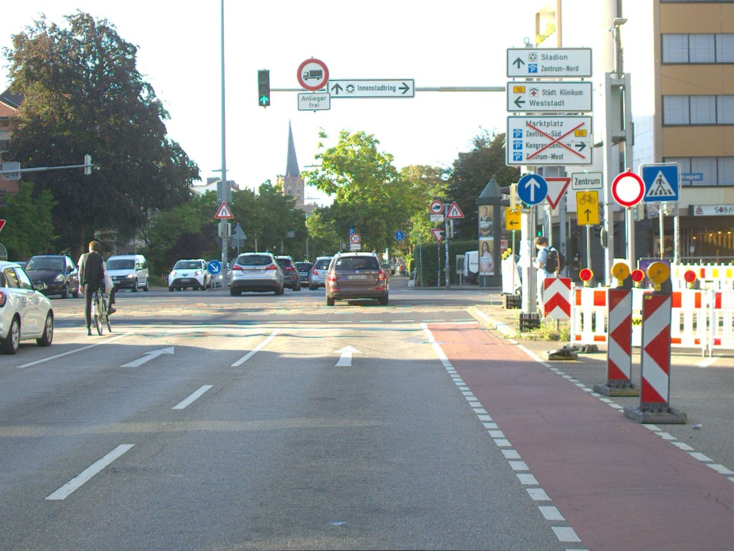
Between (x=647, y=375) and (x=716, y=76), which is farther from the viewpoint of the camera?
(x=716, y=76)

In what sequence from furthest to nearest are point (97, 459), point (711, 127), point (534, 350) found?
point (711, 127) → point (534, 350) → point (97, 459)

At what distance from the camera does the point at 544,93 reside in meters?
35.1

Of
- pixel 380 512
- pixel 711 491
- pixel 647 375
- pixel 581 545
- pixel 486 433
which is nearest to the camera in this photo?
pixel 581 545

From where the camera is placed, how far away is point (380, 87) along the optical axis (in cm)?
3531

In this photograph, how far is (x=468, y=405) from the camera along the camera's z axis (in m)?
16.4

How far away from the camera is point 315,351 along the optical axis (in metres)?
25.9

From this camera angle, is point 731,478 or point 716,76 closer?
point 731,478

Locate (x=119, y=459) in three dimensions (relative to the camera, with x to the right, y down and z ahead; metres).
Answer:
(-1.87, 1.38, 11.90)

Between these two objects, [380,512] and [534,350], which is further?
[534,350]

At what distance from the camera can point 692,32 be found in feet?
236

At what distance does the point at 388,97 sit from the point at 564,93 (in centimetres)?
393

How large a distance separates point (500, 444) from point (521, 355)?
477 inches

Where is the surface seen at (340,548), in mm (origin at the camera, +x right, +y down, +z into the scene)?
(-141, 1439, 8346)

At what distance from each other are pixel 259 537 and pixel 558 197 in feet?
71.4

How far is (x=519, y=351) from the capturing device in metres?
25.9

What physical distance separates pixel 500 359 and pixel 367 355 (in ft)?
7.02

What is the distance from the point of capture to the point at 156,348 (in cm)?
2686

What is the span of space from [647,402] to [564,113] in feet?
69.0

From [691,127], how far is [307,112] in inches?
1591

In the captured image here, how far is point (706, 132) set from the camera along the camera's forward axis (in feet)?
237

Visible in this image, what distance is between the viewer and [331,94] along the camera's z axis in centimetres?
3521

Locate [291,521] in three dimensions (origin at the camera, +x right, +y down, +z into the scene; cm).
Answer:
(-44, 143, 920)
